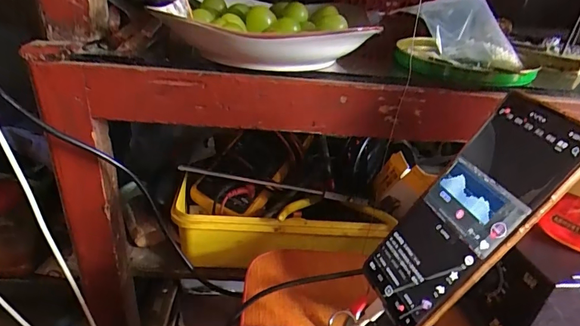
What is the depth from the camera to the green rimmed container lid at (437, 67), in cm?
40.9
